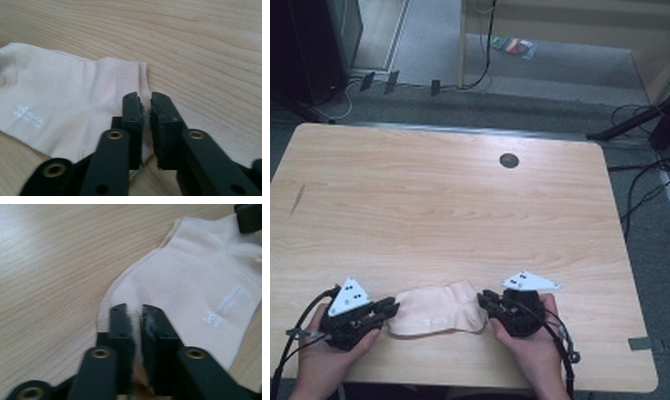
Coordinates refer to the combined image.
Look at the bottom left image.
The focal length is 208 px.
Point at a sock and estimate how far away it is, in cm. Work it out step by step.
Location: (198, 285)
Edges: (143, 256), (244, 331)
Apparent size = √((244 − 143)² + (331 − 256)²) = 126 px
Physical size ≈ 9.2 cm
Distance from the camera = focal length × physical size ÷ apparent size = 208 × 9.2 ÷ 126 = 15.2 cm
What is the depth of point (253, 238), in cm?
19.2
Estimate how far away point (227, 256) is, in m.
0.18
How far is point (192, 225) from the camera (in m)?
0.19
